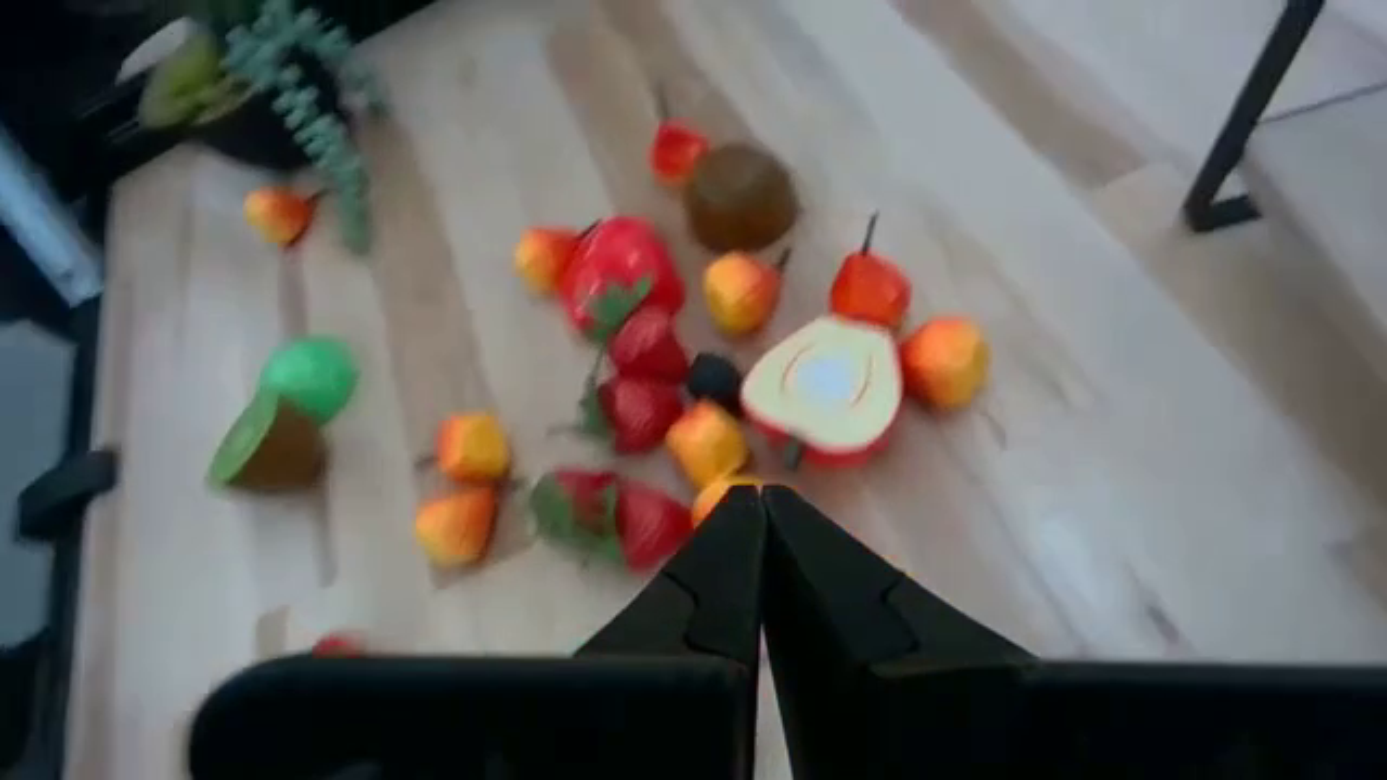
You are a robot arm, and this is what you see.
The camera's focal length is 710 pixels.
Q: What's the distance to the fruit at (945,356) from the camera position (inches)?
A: 9.6in
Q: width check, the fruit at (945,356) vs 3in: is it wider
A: No
